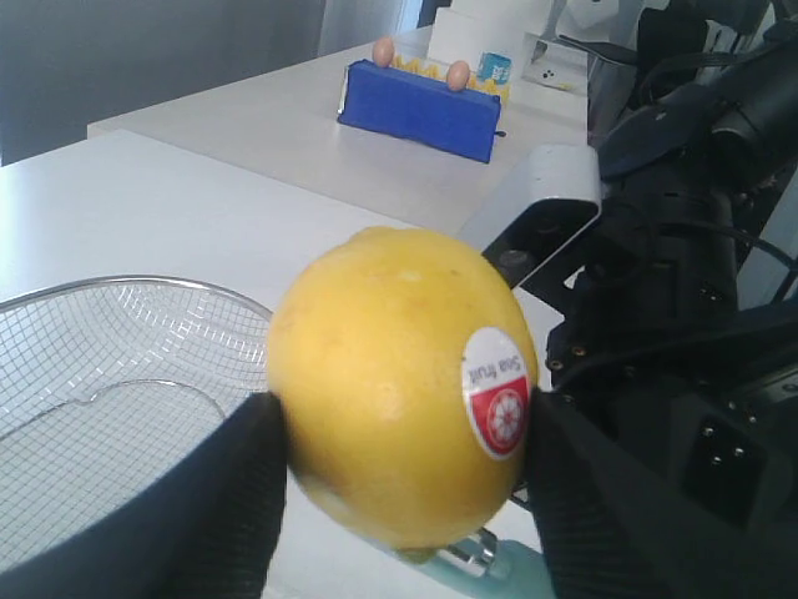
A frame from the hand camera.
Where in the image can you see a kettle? This image doesn't seem to have a kettle in it.
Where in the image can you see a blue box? (x=418, y=106)
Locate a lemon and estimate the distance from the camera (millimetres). (x=387, y=374), 102 millimeters
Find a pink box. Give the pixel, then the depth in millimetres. I don't see a pink box.
